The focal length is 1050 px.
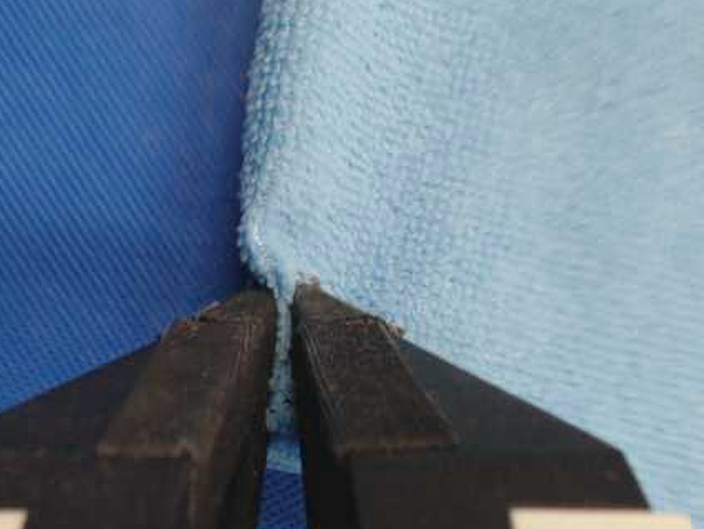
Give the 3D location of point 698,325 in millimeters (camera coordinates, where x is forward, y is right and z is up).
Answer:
(167, 54, -10)

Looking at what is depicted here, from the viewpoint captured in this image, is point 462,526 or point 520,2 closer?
point 462,526

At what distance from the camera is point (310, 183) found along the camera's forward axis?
0.519 feet

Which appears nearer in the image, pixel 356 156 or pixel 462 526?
pixel 462 526

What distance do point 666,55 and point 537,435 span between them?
0.312 feet

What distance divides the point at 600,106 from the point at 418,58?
0.03 metres

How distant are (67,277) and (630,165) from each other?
0.09 metres

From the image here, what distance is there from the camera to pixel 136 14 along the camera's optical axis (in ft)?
0.55

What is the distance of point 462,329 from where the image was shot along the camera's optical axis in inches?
6.41

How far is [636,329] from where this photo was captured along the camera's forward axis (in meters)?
0.17

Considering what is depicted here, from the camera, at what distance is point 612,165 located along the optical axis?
0.554 ft

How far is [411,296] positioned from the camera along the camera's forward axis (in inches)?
6.38

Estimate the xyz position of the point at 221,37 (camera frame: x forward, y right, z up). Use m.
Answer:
(0.168, -0.021, 0.036)

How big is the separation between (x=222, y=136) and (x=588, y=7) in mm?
62

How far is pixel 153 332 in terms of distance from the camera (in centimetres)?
16.4

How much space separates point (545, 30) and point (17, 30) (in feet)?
0.28

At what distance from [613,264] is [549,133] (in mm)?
23

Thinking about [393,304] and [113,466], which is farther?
[393,304]

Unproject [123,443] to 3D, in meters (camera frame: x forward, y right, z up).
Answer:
(0.084, -0.018, -0.015)

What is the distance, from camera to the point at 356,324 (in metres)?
0.14

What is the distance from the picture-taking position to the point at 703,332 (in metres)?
0.17
